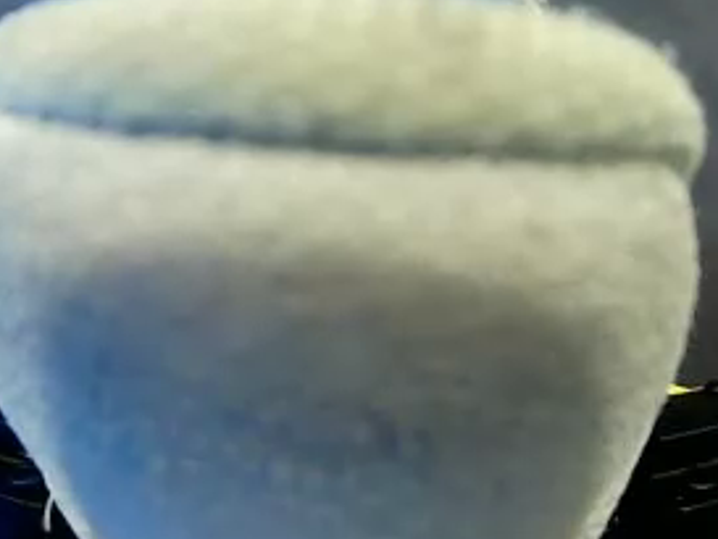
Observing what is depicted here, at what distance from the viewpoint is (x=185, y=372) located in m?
0.043

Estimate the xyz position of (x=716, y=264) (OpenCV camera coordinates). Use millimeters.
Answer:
(116, 4, 155)

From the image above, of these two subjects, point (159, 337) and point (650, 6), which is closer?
point (159, 337)

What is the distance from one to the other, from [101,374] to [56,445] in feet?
0.050

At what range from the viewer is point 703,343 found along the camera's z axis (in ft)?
0.454

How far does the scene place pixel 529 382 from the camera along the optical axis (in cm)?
4.5

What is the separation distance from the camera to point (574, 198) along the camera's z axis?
0.140ft

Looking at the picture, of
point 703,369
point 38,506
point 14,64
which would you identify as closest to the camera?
point 14,64

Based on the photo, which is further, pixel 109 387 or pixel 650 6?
pixel 650 6

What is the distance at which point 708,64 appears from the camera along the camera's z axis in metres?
0.226

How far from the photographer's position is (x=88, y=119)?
4.0 cm

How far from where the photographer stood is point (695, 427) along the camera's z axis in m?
0.068

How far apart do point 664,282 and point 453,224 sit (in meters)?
0.021

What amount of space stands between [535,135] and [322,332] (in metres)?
0.023

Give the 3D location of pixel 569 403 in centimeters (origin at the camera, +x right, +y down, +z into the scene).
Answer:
(1.9, 1.3, 4.6)

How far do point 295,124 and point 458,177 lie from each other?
1.3 cm

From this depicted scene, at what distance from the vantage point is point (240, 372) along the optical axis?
0.140 ft

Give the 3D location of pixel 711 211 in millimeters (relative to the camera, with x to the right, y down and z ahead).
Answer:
(125, -15, 168)

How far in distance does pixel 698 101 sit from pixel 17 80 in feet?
0.835

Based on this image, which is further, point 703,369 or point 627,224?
point 703,369

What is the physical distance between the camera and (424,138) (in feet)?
0.135

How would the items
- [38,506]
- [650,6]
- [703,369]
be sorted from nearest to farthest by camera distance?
[38,506] → [703,369] → [650,6]
